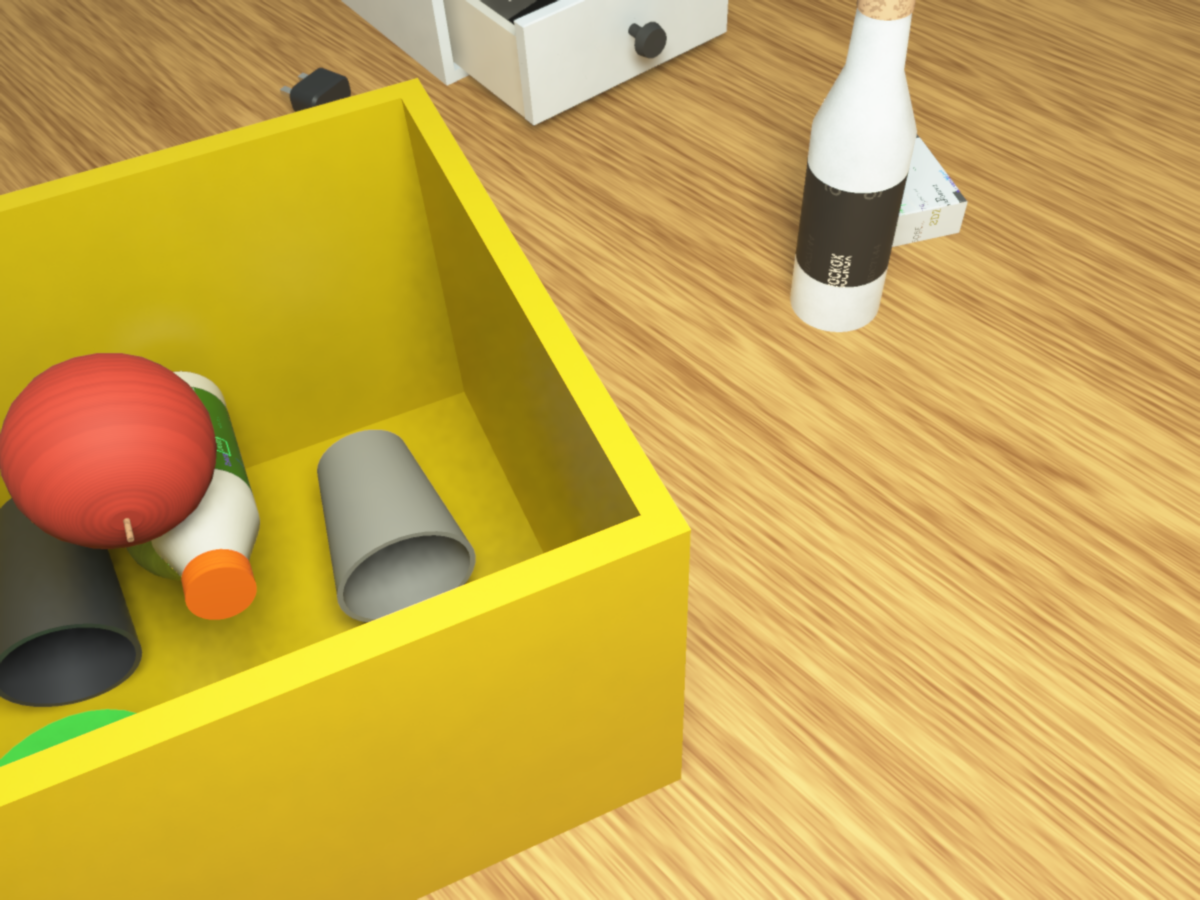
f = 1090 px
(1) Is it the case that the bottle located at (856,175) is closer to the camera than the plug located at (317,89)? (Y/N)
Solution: Y.
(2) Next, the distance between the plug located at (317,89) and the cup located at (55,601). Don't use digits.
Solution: Twenty inches.
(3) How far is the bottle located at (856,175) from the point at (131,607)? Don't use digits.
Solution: Nineteen inches.
